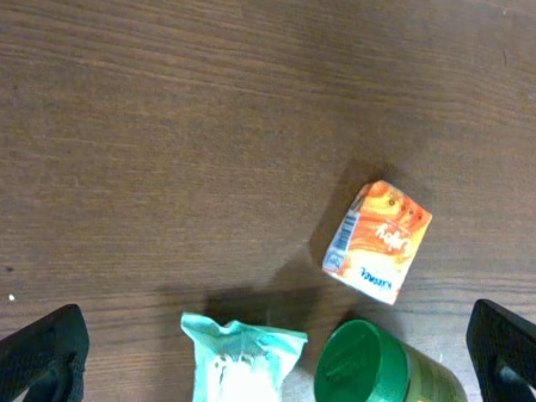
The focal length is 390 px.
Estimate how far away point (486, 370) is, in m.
0.088
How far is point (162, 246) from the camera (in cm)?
25.2
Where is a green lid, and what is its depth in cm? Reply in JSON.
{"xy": [363, 371], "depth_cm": 23.9}
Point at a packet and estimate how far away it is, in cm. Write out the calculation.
Location: (381, 230)
Edge pixels: (354, 288), (403, 193)
Size in the image = sqrt((403 - 354)^2 + (288 - 193)^2) = 107 px
Physical size: about 7.7 cm
Distance from the camera = focal length * physical size / size in the image = 390 * 7.7 / 107 = 28.1 cm
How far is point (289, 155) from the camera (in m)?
0.279
